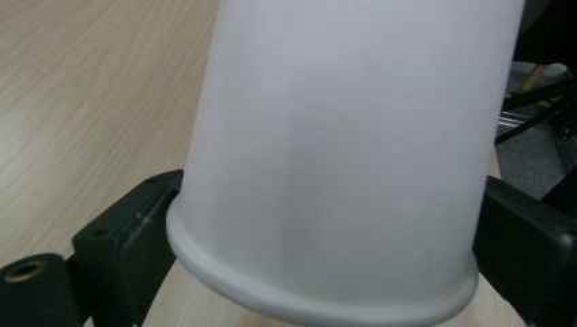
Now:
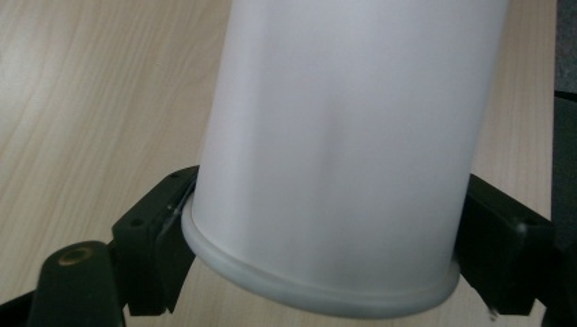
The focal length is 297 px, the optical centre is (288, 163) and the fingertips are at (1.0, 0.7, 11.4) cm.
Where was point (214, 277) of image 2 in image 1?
out of view
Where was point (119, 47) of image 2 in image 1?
[116, 128]
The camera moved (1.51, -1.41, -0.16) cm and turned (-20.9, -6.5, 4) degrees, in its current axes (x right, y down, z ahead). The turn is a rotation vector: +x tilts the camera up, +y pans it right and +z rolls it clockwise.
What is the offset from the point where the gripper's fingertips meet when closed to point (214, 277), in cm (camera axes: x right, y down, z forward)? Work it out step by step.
Same point in image 1: out of view, so can't triangulate
Depth by eye ≈ 18.9 cm
Right of the camera = (x − centre x) × depth ÷ focal length = (214 − 288) × 18.9 ÷ 297 = -4.7 cm
Down from the camera = (y − centre y) × depth ÷ focal length = (277 − 163) × 18.9 ÷ 297 = 7.3 cm
Offset = (right, down, depth) − fingertips = (-4.7, 7.3, 18.9) − (1.0, 0.7, 11.4) = (-5.7, 6.6, 7.5) cm
Would closing now pinch that exact spot? no
